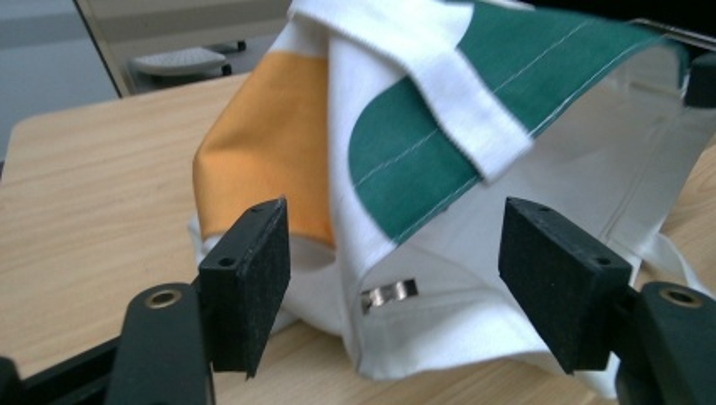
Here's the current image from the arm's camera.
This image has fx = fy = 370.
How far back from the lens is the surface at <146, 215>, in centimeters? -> 31.5 centimeters.
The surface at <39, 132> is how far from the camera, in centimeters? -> 40.7 centimeters.
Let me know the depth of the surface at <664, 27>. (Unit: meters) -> 0.476 meters.
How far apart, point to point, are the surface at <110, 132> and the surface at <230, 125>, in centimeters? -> 31.4 centimeters.
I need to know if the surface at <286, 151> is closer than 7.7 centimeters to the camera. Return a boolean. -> False
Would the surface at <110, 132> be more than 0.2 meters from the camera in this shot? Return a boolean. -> True
